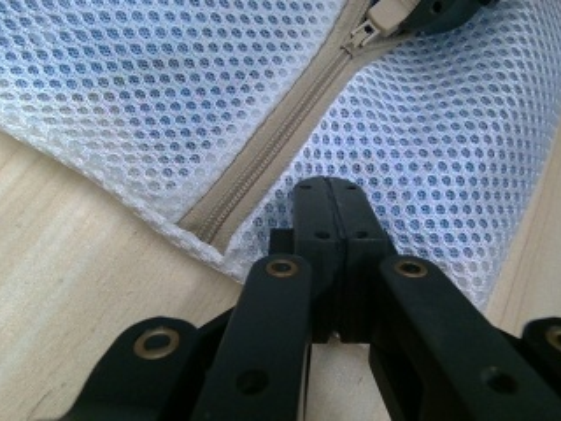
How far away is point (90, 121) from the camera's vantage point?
0.350ft

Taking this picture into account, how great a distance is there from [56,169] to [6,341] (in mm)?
47

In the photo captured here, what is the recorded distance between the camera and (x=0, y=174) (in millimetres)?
109

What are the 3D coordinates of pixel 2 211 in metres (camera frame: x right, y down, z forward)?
(-0.075, 0.000, 0.106)

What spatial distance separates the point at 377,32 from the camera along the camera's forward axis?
4.88 inches

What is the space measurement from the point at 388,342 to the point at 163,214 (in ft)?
0.212

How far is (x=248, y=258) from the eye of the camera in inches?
3.83

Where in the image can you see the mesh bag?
[144, 97]

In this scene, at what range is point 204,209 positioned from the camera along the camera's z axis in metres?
0.102

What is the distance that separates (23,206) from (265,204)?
67 mm

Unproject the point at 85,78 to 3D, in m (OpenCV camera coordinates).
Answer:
(-0.056, -0.038, 0.112)

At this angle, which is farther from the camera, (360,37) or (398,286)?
(360,37)

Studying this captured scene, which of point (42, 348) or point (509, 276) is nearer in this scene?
point (42, 348)

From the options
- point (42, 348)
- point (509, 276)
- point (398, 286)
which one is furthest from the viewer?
point (509, 276)

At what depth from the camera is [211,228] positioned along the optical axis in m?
0.101

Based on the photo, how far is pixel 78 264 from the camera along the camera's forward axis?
10.5 centimetres

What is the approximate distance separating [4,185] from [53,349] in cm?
4.8

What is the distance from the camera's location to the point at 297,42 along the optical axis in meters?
0.123
